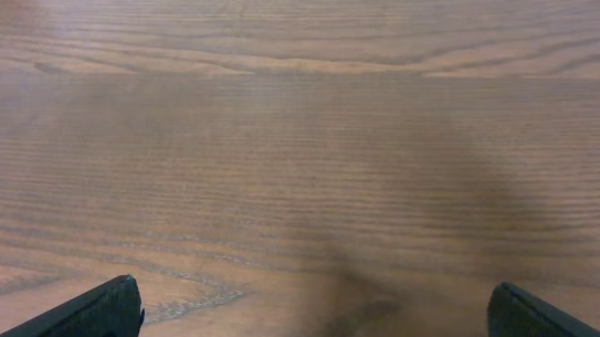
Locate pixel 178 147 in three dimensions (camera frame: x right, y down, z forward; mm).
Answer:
(-88, -15, 264)

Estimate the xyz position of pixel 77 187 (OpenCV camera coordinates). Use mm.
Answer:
(-154, 13, 252)

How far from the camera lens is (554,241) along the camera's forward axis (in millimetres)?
198

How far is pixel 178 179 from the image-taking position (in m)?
0.247

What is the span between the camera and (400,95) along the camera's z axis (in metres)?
0.274

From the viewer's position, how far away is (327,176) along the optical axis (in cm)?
23.7

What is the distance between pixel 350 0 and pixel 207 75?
163 mm

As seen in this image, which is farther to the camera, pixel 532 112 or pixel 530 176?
pixel 532 112

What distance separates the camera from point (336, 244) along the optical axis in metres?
0.209

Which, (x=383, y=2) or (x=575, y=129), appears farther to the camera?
(x=383, y=2)

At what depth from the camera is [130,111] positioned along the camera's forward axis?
0.955 ft

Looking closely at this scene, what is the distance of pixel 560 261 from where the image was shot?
0.191 metres

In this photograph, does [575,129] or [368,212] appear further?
[575,129]

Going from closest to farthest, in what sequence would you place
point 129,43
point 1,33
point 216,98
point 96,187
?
point 96,187
point 216,98
point 129,43
point 1,33

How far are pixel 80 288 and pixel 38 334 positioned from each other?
171 mm

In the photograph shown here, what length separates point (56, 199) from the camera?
9.72 inches

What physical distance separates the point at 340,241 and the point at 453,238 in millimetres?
66

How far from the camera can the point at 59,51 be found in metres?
0.347

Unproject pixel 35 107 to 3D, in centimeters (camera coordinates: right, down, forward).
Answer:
(-21.8, -5.0, 30.3)

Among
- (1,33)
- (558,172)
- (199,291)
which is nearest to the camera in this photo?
(199,291)

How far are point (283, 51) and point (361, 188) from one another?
0.509ft

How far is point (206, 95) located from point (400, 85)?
0.510 ft

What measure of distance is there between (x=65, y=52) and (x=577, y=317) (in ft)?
1.447
